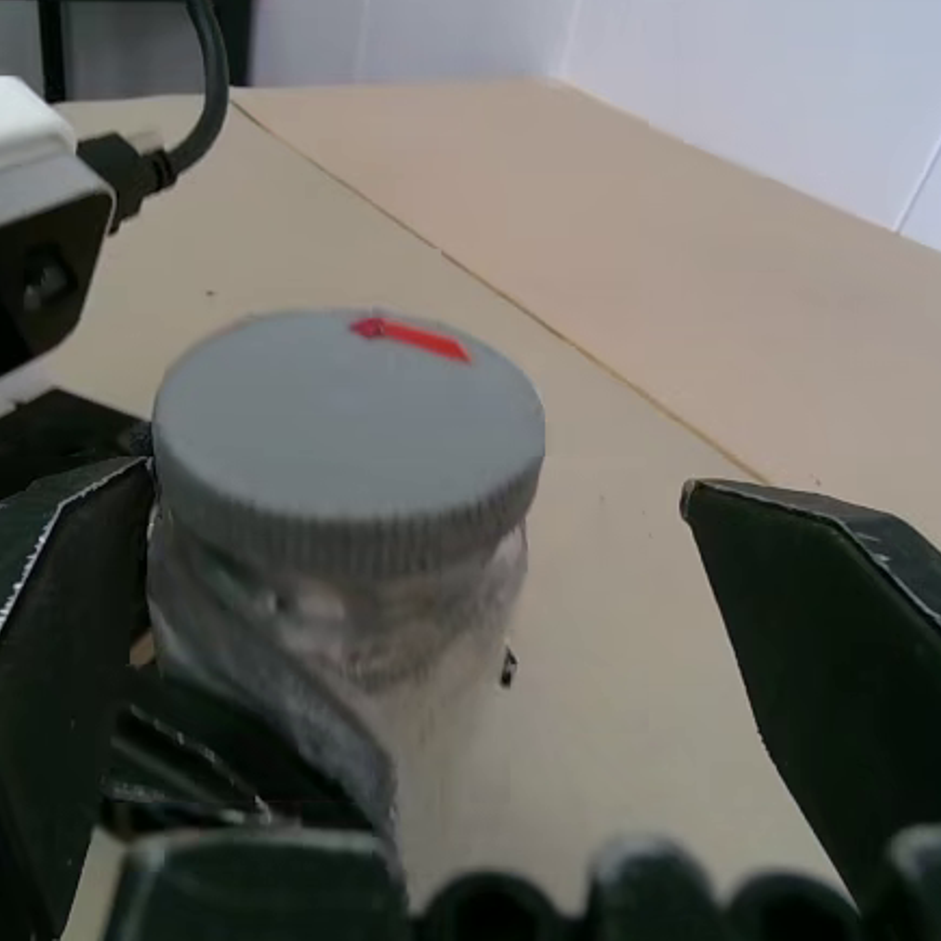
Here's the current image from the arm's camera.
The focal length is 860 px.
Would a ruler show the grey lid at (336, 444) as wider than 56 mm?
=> Nope.
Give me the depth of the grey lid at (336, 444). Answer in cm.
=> About 9.5 cm.
